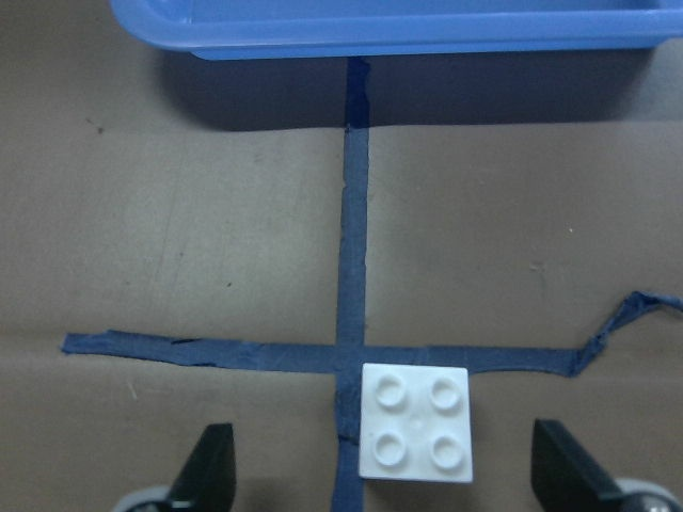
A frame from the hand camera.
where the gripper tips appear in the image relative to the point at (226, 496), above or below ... above
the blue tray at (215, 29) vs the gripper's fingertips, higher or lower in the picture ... higher
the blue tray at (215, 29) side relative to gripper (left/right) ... left
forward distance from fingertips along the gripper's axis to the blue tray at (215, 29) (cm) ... 4.0
